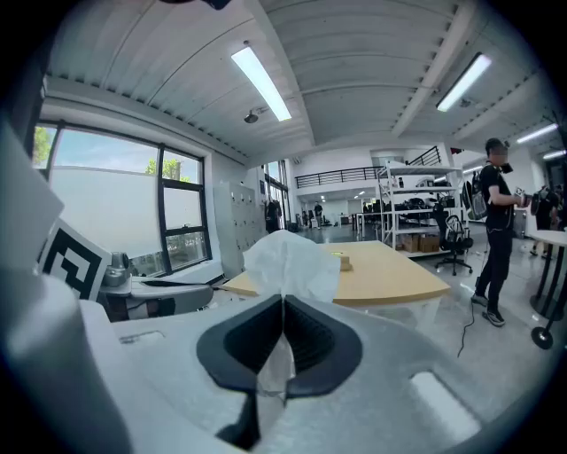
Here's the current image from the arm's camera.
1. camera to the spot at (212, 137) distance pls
roughly 215 cm
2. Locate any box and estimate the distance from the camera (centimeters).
(345, 263), 63 cm
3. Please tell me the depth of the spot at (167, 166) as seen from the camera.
roughly 171 cm
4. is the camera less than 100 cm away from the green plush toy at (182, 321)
not visible
